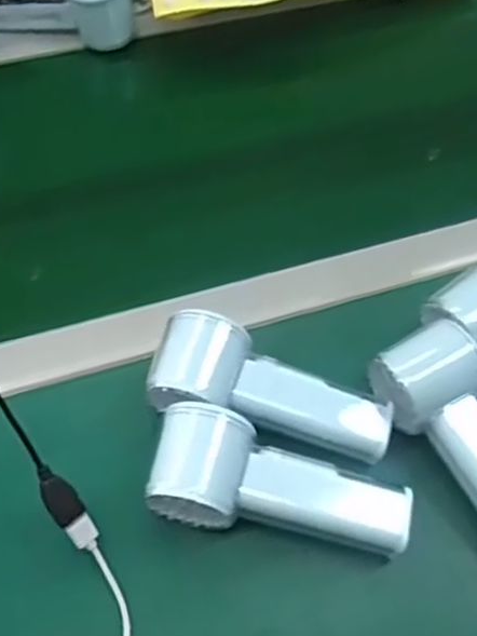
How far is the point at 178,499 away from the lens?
1.323 ft

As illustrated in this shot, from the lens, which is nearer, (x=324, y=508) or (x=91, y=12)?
(x=324, y=508)

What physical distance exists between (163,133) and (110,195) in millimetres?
99

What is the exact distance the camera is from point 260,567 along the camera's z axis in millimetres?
431

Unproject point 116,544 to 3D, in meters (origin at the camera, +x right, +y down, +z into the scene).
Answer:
(-0.072, 0.133, 0.430)

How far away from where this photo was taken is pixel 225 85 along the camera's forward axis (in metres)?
0.83

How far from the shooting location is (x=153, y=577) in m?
0.42

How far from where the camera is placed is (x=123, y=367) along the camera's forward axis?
482 millimetres

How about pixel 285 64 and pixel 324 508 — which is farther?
pixel 285 64

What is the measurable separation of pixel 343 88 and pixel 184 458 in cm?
55.5

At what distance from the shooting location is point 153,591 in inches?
16.60

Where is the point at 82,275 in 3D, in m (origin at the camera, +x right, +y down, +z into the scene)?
(-0.195, -0.053, 0.903)

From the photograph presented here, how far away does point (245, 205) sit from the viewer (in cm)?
89.8

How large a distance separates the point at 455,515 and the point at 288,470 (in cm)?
10.5

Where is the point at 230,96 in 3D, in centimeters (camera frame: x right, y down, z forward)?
(-1.0, -26.0, 83.9)

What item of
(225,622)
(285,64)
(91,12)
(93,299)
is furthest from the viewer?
(93,299)

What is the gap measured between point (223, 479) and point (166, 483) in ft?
0.10

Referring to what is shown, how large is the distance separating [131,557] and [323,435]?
135 millimetres

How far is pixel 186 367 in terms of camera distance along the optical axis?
441 millimetres

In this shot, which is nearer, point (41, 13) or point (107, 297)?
point (41, 13)

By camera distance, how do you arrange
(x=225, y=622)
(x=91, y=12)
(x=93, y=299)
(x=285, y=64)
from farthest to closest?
(x=93, y=299)
(x=285, y=64)
(x=91, y=12)
(x=225, y=622)

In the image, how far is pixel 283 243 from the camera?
0.91 metres

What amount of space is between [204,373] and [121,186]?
48.4 cm
